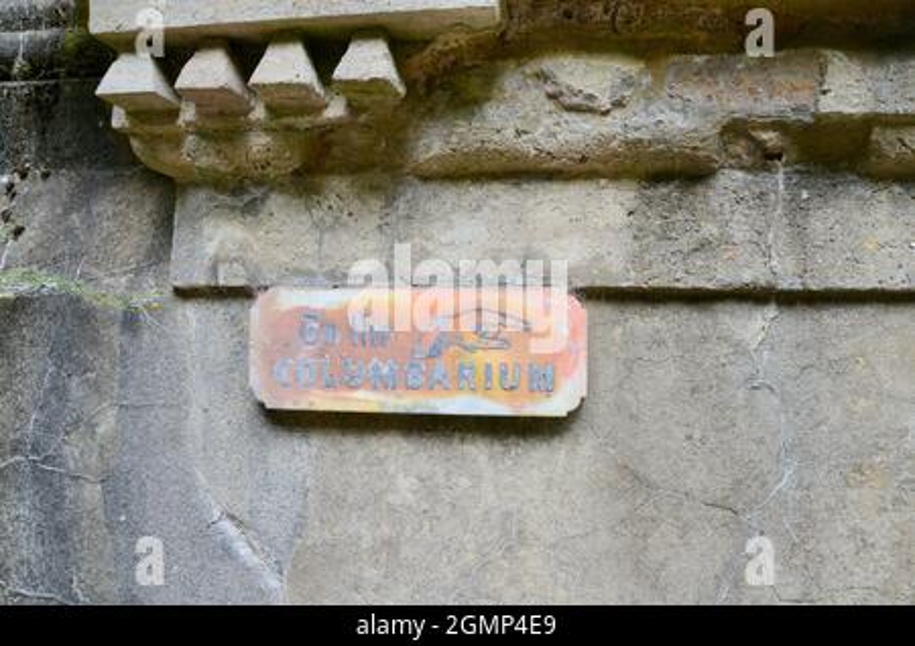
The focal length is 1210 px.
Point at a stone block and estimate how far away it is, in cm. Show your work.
Pixel: (139, 86)
Edge pixels: (104, 76), (179, 100)
Size in pixels = √((179 - 104)² + (100 - 76)²) = 79 px
Real size ≈ 11.0 cm
Distance from the camera = focal length × real size / size in pixels = 1210 × 11.0 / 79 = 168.5 cm
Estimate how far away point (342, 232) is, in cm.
177.7
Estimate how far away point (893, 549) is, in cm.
165.8
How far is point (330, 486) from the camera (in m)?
1.755
